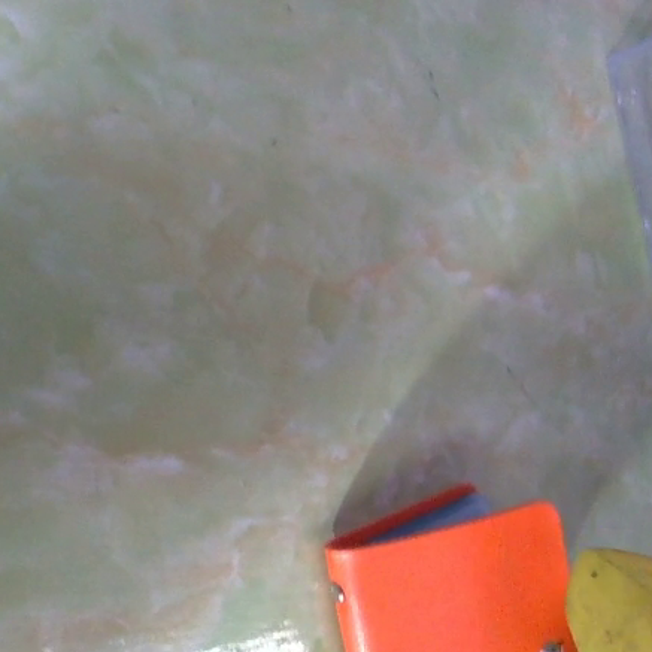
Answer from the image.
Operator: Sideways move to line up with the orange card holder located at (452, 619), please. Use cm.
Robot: Right 5.4 cm.
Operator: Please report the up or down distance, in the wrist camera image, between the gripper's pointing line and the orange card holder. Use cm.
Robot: Down 8.3 cm.
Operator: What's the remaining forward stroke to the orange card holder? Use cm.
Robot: 4.8 cm.
